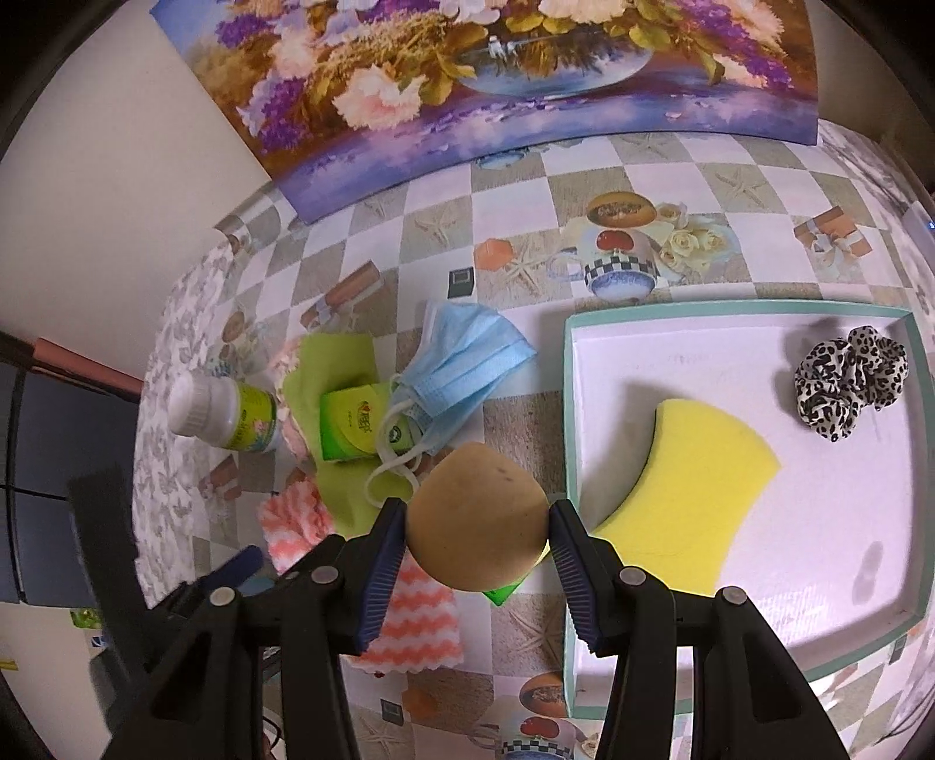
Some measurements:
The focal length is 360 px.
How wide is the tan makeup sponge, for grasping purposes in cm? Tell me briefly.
Roughly 4.5 centimeters.
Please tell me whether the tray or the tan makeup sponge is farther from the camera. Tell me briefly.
The tray is more distant.
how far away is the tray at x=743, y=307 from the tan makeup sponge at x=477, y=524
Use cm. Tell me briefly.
Approximately 18.8 centimeters.
